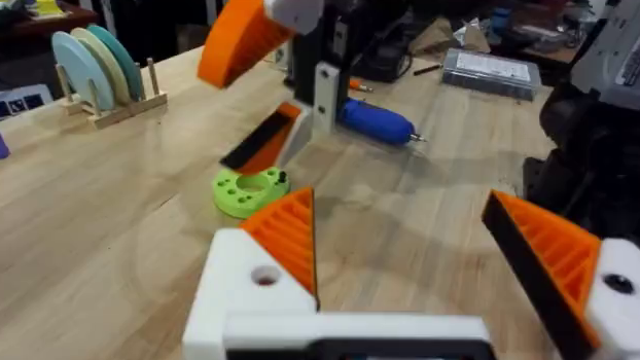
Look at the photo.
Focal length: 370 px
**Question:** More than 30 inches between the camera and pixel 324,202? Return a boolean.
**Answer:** false

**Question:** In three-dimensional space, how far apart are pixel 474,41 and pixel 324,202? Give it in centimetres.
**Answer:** 99.8 centimetres

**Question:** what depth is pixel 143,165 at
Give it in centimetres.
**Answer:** 47.7 centimetres

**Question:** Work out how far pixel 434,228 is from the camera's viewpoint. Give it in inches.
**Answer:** 16.9 inches

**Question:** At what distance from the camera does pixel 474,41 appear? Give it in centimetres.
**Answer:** 119.0 centimetres

